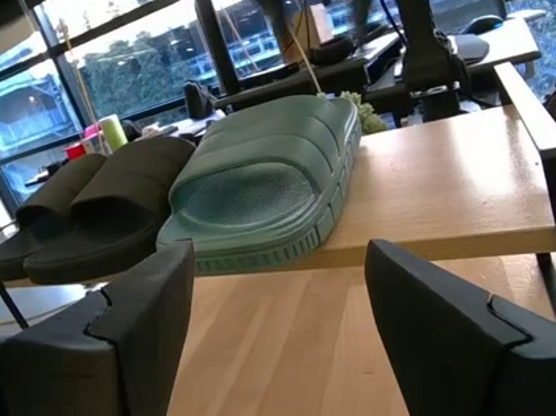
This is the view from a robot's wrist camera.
Q1. tool tip to the black leg at [547, 269], distance please
(in millimeters)
A1. 358

